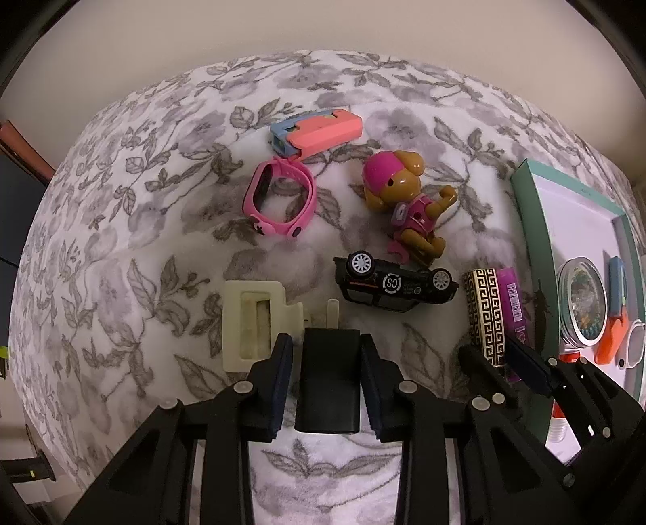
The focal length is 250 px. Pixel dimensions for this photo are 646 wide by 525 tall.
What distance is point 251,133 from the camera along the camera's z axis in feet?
0.663

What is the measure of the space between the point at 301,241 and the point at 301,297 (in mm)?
39

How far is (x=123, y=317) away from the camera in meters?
0.162

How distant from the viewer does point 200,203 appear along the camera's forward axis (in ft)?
0.604

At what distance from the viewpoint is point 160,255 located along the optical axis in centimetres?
16.9

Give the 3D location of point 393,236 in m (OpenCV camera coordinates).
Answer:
(0.048, -0.028, 0.162)

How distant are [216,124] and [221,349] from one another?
0.226m

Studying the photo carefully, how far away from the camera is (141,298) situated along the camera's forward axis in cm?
16.5

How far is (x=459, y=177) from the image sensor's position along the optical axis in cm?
17.1

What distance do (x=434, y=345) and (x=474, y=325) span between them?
30mm

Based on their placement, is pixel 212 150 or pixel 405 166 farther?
pixel 212 150

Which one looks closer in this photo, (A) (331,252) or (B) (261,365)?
(B) (261,365)

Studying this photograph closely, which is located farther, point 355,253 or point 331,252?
point 331,252

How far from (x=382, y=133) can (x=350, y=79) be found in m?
0.108

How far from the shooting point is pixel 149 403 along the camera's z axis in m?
0.142

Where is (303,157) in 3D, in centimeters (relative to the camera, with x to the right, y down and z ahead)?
(-1.3, -8.6, 16.2)

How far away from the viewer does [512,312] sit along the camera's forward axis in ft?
0.433

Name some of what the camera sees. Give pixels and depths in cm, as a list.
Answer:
- pink-and-blue case (319, 131): 15.9 cm
- black toy car (394, 285): 12.6 cm
- black charger block (328, 378): 11.4 cm
- toy dog (408, 202): 14.5 cm
- cream clip (252, 323): 13.6 cm
- pink watch (279, 198): 17.8 cm
